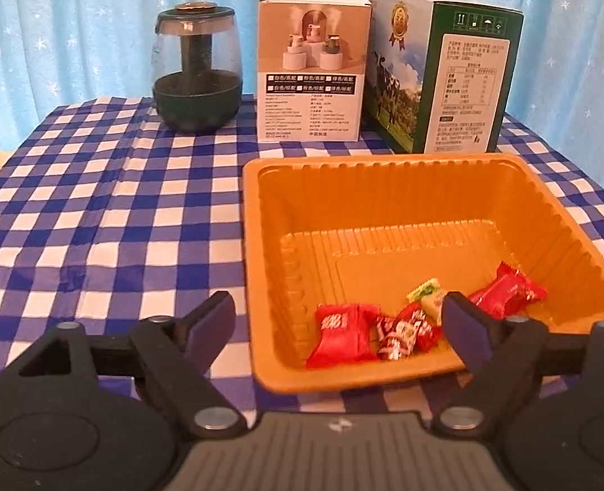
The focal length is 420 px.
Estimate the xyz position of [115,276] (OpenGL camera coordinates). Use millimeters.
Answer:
(-161, -30, -336)

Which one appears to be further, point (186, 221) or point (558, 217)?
point (186, 221)

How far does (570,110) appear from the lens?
2.441 feet

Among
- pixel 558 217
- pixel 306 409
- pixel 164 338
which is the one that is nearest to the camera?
pixel 164 338

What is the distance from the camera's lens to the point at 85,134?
0.536m

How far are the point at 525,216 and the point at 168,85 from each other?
18.17 inches

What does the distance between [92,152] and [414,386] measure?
46.7 cm

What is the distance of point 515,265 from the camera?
1.179 feet

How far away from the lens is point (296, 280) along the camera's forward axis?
0.343m

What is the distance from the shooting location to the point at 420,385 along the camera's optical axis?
0.272 meters

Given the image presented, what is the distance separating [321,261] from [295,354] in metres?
0.100

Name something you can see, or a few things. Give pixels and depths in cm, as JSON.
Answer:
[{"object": "orange plastic tray", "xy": [261, 234], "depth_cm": 28.8}, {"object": "green-sided carton", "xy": [456, 77], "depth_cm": 41.6}, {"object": "white carton", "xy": [310, 65], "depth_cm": 46.8}, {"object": "dark green humidifier", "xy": [197, 68], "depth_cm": 50.5}]

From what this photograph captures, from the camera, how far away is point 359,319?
28.5 centimetres

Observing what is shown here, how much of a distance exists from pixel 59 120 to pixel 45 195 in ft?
0.770

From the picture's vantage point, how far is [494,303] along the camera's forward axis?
0.292m

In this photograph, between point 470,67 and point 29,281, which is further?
point 470,67

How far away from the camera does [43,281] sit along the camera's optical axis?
32.1 centimetres

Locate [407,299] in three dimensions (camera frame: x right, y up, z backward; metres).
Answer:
(0.085, -0.045, -0.332)
